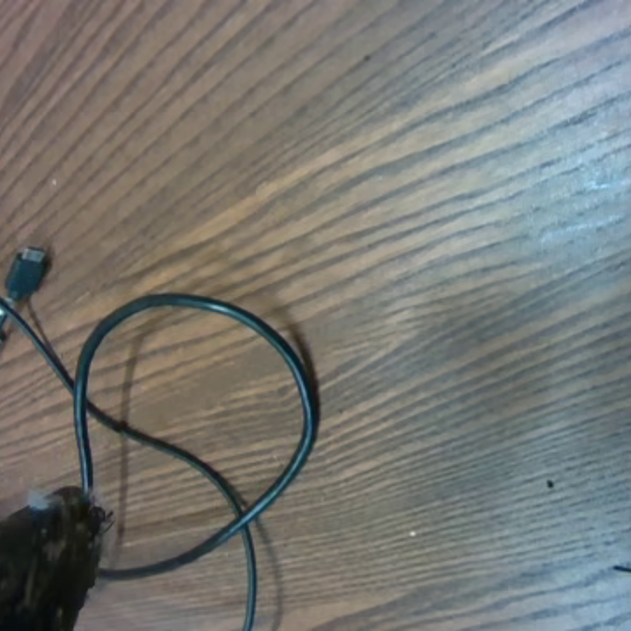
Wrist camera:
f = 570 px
Say whether the small connector @ (32, 263) is left of the gripper. Write 1 for yes and 0 for no. 1
Question for the scene: gripper goes 10 inches ahead in its facing direction — is the small connector @ (32, 263) still beyond it? Write 1 for yes and 0 for no. 0
